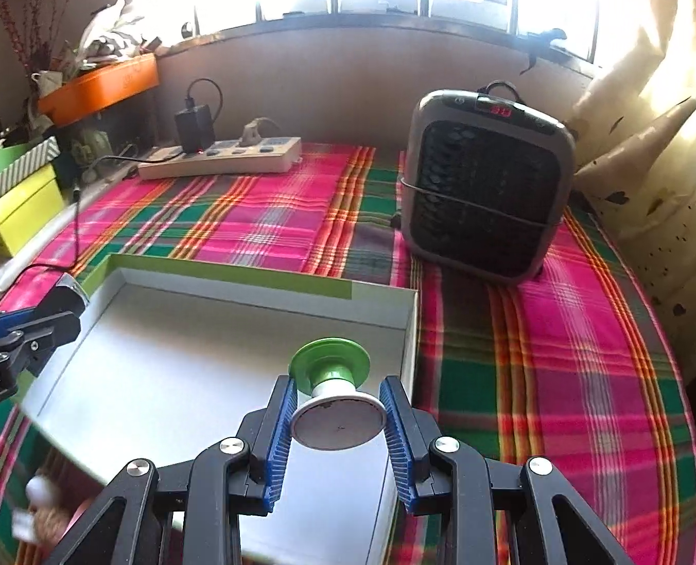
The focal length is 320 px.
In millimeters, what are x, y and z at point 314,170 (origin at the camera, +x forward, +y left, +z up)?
(384, 41, 143)

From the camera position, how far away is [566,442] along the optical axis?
13.8 centimetres

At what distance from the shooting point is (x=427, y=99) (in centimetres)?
18.3

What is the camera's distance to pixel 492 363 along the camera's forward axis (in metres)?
0.18

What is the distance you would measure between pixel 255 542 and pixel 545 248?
0.807ft

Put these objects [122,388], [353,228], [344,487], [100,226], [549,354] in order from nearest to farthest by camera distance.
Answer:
[344,487] < [122,388] < [549,354] < [353,228] < [100,226]

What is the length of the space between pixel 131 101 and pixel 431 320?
65.8cm

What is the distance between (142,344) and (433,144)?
23.8cm

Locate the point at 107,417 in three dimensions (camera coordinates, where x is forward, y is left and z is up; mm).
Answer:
(142, 149, -81)

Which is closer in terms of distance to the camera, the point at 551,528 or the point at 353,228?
the point at 551,528

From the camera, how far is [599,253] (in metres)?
0.28

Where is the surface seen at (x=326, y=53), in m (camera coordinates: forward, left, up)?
(0.411, 0.030, 0.368)

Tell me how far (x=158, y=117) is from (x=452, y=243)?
2.143 ft

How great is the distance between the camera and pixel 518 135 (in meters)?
0.16

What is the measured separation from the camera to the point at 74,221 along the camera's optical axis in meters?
0.33

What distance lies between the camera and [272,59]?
0.43 metres

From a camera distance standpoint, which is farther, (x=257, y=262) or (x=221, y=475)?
(x=257, y=262)

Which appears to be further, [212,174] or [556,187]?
[212,174]

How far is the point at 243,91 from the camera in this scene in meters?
0.47

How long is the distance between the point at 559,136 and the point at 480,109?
5.3cm

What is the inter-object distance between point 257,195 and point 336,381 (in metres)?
0.28

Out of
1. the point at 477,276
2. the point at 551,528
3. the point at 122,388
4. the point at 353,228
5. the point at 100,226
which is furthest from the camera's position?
the point at 100,226

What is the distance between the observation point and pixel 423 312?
8.35 inches
